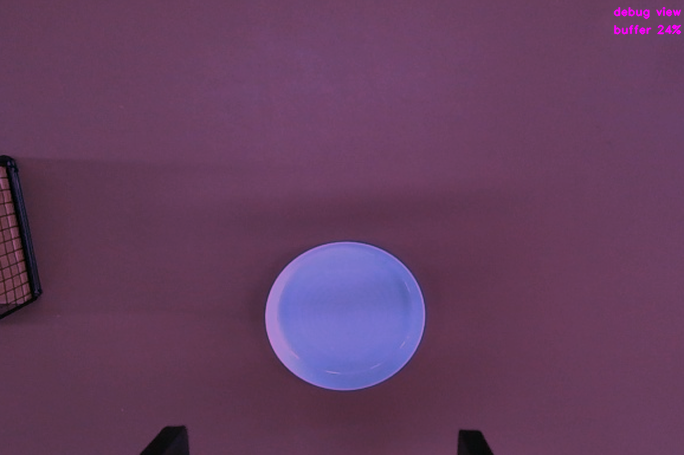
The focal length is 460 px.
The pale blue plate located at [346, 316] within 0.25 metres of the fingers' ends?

no

